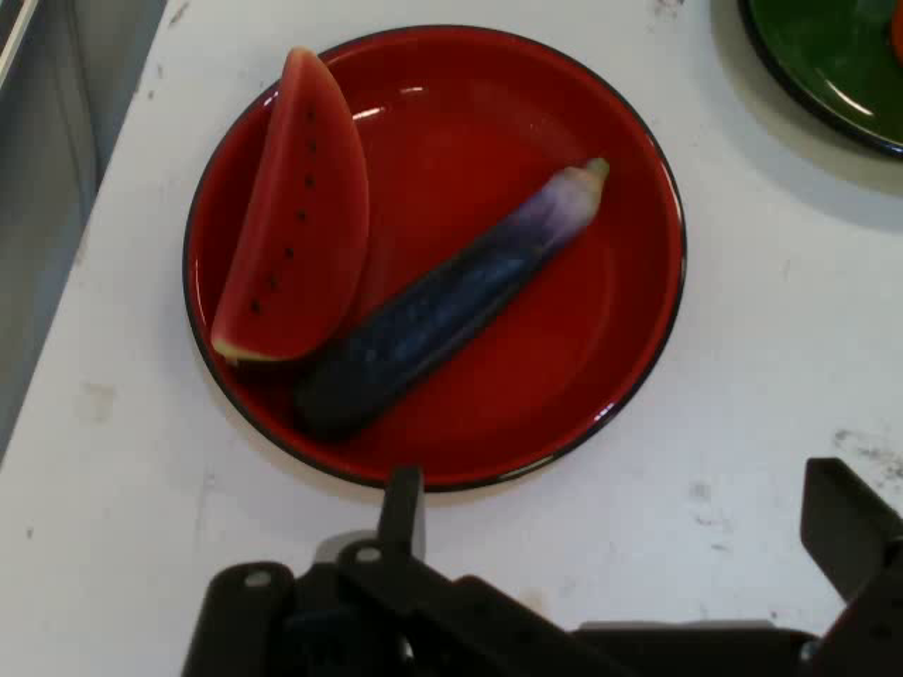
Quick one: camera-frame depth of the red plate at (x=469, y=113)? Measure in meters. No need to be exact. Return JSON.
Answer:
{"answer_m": 0.46}
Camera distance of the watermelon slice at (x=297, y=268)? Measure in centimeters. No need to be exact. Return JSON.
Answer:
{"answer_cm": 39}
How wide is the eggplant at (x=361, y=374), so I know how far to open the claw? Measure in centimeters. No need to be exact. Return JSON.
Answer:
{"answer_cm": 4}
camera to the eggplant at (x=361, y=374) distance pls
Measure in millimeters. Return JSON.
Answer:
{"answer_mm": 390}
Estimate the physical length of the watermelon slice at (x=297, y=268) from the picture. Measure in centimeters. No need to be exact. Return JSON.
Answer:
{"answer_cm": 13}
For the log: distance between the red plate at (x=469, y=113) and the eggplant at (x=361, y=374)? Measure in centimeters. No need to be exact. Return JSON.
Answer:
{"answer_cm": 16}
